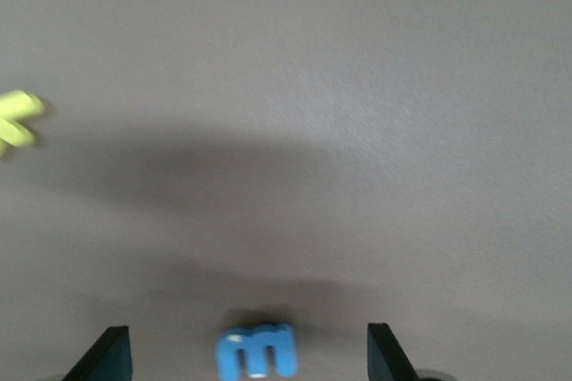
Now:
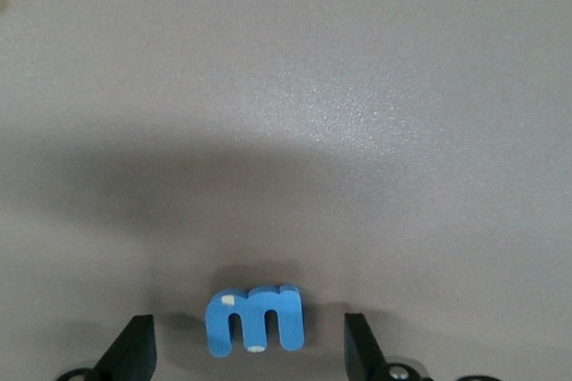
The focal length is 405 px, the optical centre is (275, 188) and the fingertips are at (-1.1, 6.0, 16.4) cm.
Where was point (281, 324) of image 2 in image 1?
[277, 357]
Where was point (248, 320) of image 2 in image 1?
[252, 354]
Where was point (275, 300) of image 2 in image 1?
[272, 337]
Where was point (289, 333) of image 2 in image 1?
[285, 362]
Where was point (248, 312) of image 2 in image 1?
[251, 348]
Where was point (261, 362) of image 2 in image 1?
out of view
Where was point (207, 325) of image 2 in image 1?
[216, 357]
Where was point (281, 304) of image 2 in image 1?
[277, 340]
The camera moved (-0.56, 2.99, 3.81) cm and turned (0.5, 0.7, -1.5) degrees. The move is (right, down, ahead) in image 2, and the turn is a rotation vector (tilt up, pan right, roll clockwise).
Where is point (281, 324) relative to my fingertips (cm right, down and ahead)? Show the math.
In image 1: (277, 357)
Lens distortion: small
Without the rotation = (277, 357) rotated by (-0.5, -0.7, 1.5) degrees = (268, 361)
Parallax in y = 361 - 324 = 37 px
Pixels from centre = 361 - 188 = 173 px
Depth = (focal length * move down - pixels from centre * move ahead) / parallax = (405 * 2.99 - 173 * 3.81) / 37 = (1210.95 - 659.13) / 37 = 551.82 / 37 = 14.9 cm
Right of the camera = (x - centre x) * depth / focal length = (281 - 275) * 14.9 / 405 = 0.2 cm
Down from the camera = (y - centre y) * depth / focal length = (324 - 188) * 14.9 / 405 = 5.0 cm
From the fingertips = (right, down, depth) - fingertips = (0.2, 5.0, 14.9) - (-1.1, 6.0, 16.4) = (1.3, -1.0, -1.5) cm
Would closing now pinch that exact spot? maybe
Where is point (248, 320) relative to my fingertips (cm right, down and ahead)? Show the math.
In image 1: (252, 354)
Lens distortion: small
Without the rotation = (252, 354) rotated by (-0.5, -0.7, 1.5) degrees = (243, 358)
Parallax in y = 358 - 320 = 38 px
Pixels from centre = 358 - 188 = 170 px
Depth = (focal length * move down - pixels from centre * move ahead) / parallax = (405 * 2.99 - 170 * 3.81) / 38 = (1210.95 - 647.7) / 38 = 563.25 / 38 = 14.8 cm
Right of the camera = (x - centre x) * depth / focal length = (248 - 275) * 14.8 / 405 = -1.0 cm
Down from the camera = (y - centre y) * depth / focal length = (320 - 188) * 14.8 / 405 = 4.8 cm
From the fingertips = (right, down, depth) - fingertips = (-1.0, 4.8, 14.8) - (-1.1, 6.0, 16.4) = (0.1, -1.2, -1.6) cm
Would closing now pinch that exact spot? maybe
